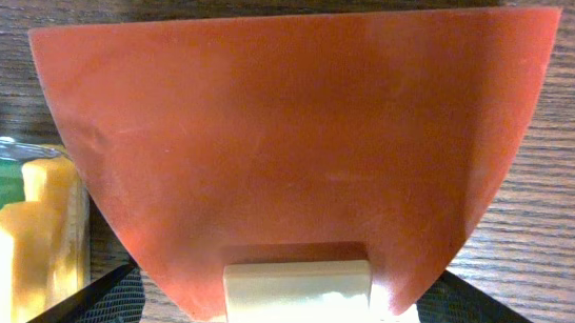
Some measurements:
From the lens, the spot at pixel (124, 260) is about 0.094 m away.
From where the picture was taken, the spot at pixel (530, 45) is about 0.066 m away.
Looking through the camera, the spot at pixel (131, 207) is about 0.074 m away.
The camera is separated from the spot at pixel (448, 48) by 0.065 m.
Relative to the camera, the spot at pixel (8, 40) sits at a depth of 0.073 m.
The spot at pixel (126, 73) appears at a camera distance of 0.065 m.
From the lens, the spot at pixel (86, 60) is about 0.064 m away.
